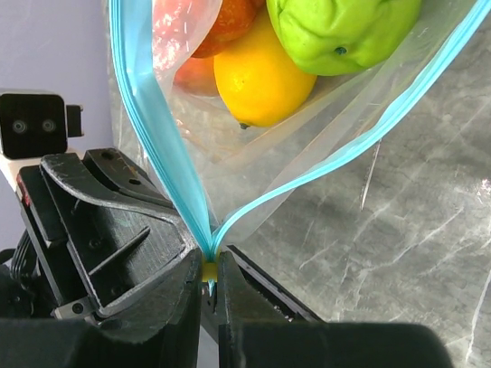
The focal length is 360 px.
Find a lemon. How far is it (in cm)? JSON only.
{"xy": [263, 88], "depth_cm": 20.3}
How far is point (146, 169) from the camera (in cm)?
53.1
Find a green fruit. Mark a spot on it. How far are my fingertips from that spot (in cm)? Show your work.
Where the fingertips would meet: at (210, 259), depth: about 14.9 cm
Green fruit: at (331, 36), depth: about 14.9 cm
Forward = object depth - fingertip depth = 14.9 - 14.9 = 0.0 cm
Right of the fingertips: about 5.1 cm
Down from the fingertips: about -9.4 cm
Straight-line distance = sqrt(forward^2 + right^2 + down^2) = sqrt(0.0^2 + 5.1^2 + (-9.4)^2) = 10.7 cm
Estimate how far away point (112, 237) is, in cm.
18.2
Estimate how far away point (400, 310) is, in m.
0.228
